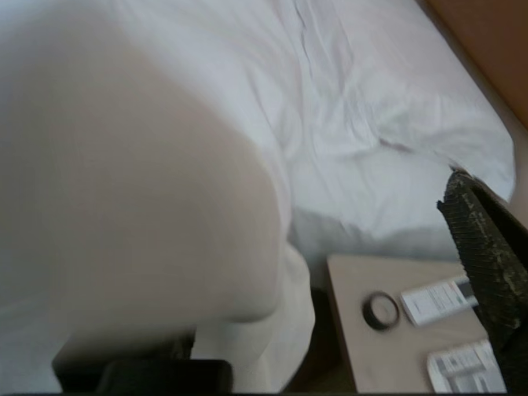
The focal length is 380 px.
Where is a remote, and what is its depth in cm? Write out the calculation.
Position in the image: (439, 299)
Endpoints: (433, 283), (444, 317)
Size in pixels = sqrt((444 - 433)^2 + (317 - 283)^2) = 36 px
True size: about 5.6 cm
Depth = focal length * true size / size in pixels = 380 * 5.6 / 36 = 59.1 cm
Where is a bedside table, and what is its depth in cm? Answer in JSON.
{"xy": [400, 348], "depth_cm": 53.4}
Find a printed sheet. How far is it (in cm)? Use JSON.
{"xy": [461, 369], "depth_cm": 53.5}
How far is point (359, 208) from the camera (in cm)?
62.2
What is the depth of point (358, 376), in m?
0.486
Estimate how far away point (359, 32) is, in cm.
73.5
